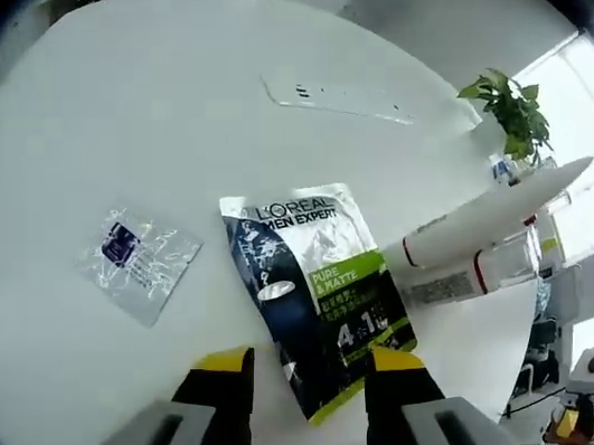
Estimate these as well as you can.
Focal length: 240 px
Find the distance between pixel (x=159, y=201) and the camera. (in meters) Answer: 0.14 metres
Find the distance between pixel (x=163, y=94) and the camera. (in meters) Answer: 0.18 metres
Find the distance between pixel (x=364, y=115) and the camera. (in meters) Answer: 0.29 metres
